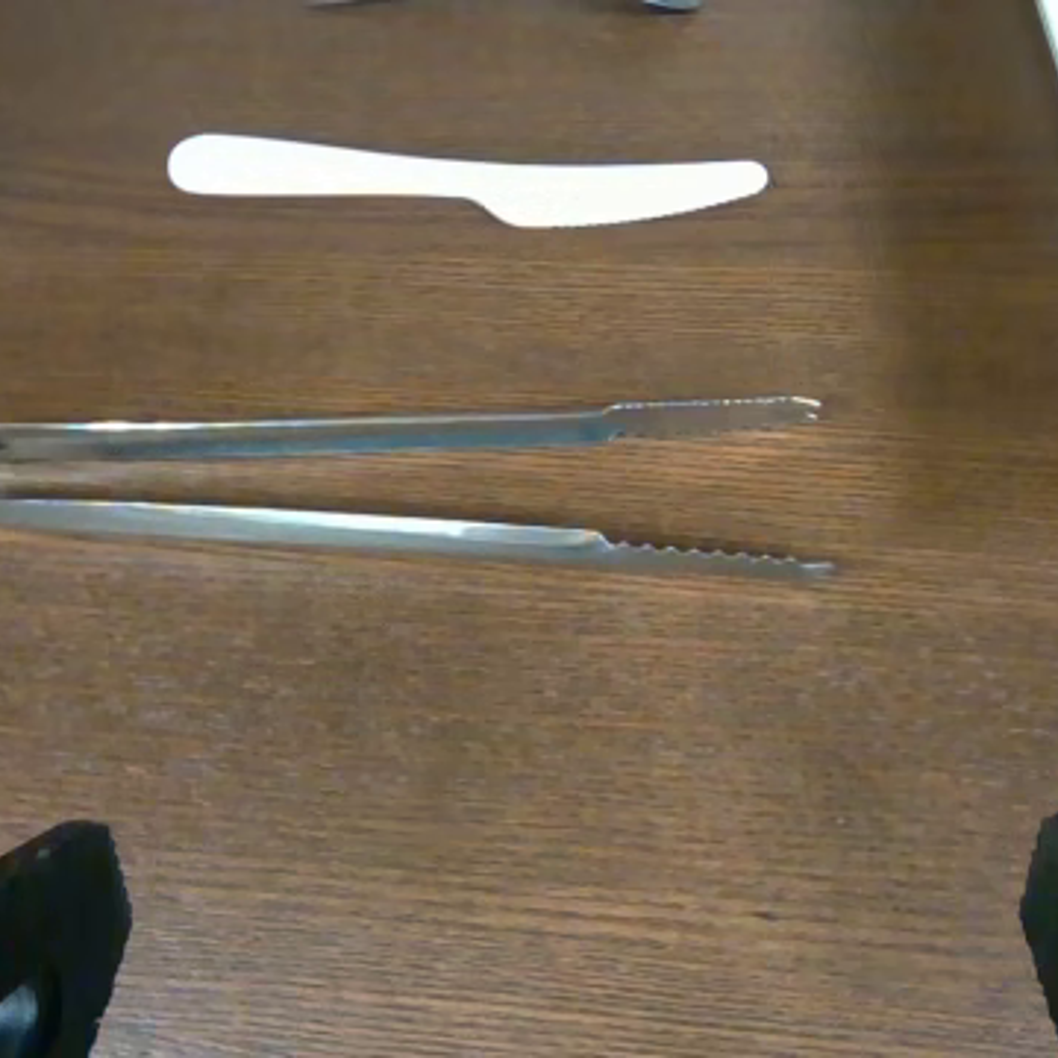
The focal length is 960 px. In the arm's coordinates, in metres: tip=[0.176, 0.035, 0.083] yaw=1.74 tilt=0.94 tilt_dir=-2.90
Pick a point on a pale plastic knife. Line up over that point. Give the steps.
Pale plastic knife: at (542, 195)
Spot straight below the gripper: (625, 942)
Gap right in the image ≈ -0.021 m
Gap up in the image ≈ 0.192 m
Image right, in the arm's axes = (cos(yaw), sin(yaw)) = (cos(1.74), sin(1.74)) = (-0.168, 0.986)
Image up, in the arm's axes = (-sin(yaw), cos(yaw)) = (-0.986, -0.168)
Move = gap right × image right + gap up × image up = -0.021 × (-0.168, 0.986) + 0.192 × (-0.986, -0.168) = (-0.186, -0.053) m
Target = tip + move = (0.176, 0.035) + (-0.186, -0.053) = (-0.010, -0.018) m
Length of the move = √((-0.186)² + (-0.053)²) = 0.193 m
Lined up before moving (within 0.02 m)? 0.193 ≥ 0.02, so no
